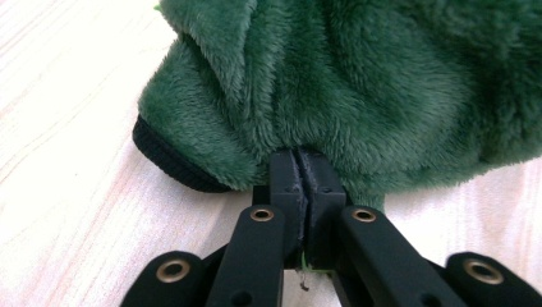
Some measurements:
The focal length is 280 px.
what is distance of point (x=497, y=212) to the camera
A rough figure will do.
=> Around 5 in
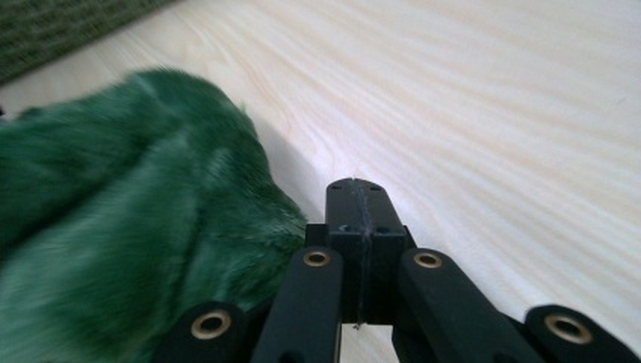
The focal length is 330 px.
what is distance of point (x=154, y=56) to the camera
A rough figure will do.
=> Around 10 in
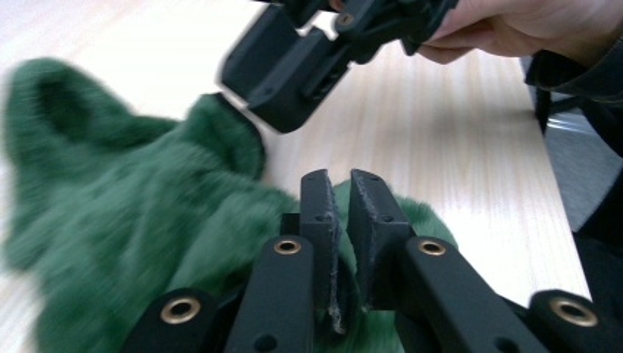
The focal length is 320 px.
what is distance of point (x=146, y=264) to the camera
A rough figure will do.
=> Around 5 in
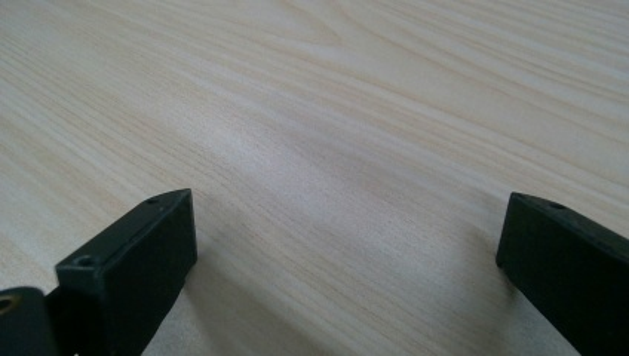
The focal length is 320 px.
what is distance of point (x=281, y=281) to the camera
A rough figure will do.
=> Around 4 in
